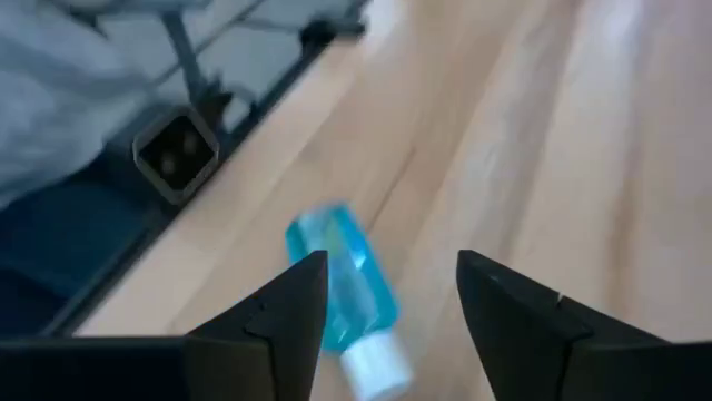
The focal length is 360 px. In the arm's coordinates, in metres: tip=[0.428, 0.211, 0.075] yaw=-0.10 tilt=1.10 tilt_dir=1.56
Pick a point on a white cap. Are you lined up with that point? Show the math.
White cap: at (374, 362)
Going straight down, the gripper lands at: (405, 342)
Gap right in the image ≈ -0.012 m
Gap up in the image ≈ -0.013 m
Image right, in the arm's axes = (cos(yaw), sin(yaw)) = (cos(-0.10), sin(-0.10)) = (0.995, -0.100)
Image up, in the arm's axes = (-sin(yaw), cos(yaw)) = (0.100, 0.995)
Move = gap right × image right + gap up × image up = -0.012 × (0.995, -0.100) + (-0.013) × (0.100, 0.995) = (-0.013, -0.012) m
New position = tip + move = (0.428, 0.211) + (-0.013, -0.012) = (0.415, 0.199) m
Distance to move = √((-0.013)² + (-0.012)²) = 0.018 m
Lined up (within 0.02 m)? 0.018 < 0.02, so yes
